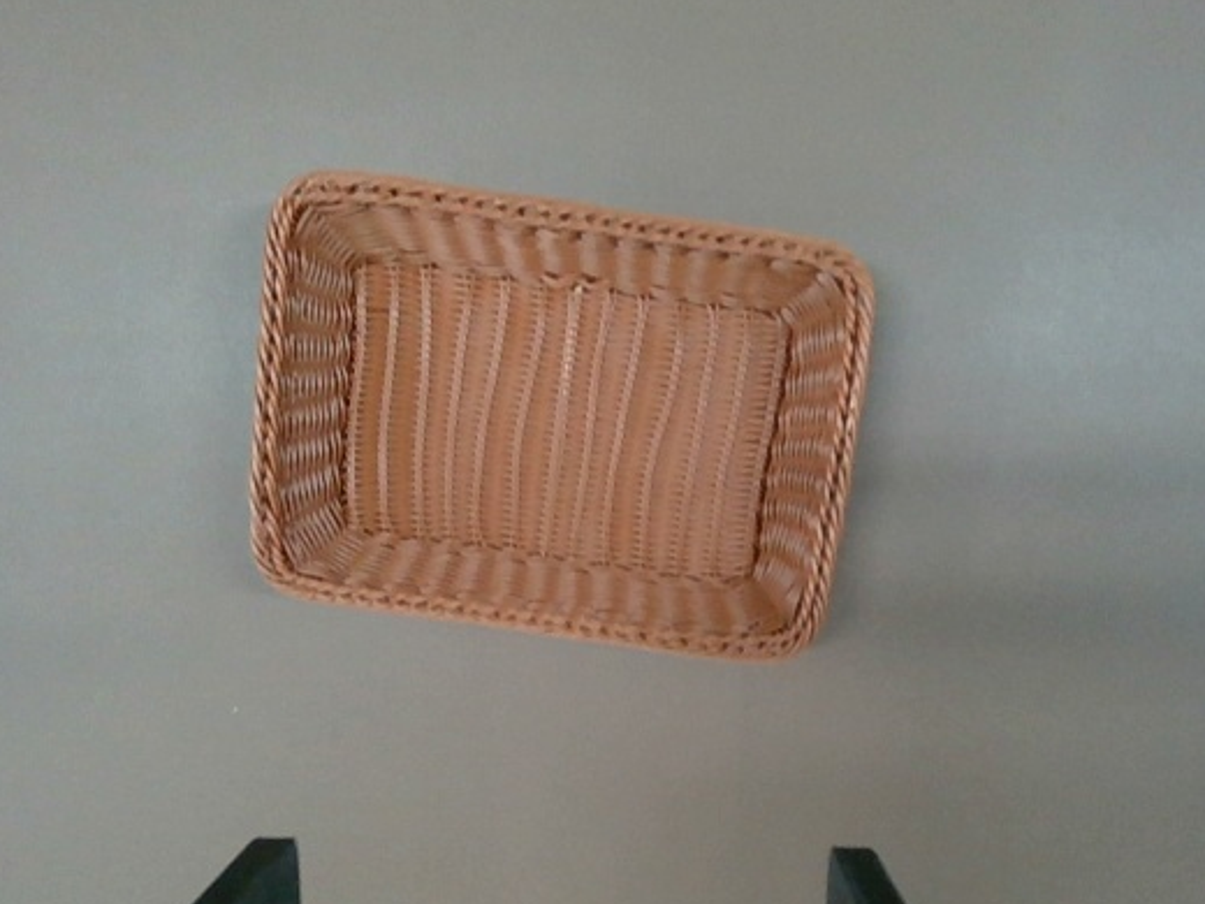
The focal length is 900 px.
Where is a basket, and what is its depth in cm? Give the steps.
Pixel: (561, 413)
Opposite edges: (257, 374), (853, 461)
Size in the image = √((853 - 257)² + (461 - 374)²) = 602 px
Physical size ≈ 34.7 cm
Depth = focal length × physical size / size in the image = 900 × 34.7 / 602 = 51.9 cm
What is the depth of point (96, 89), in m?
0.547
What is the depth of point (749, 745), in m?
0.617
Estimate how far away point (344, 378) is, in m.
0.568
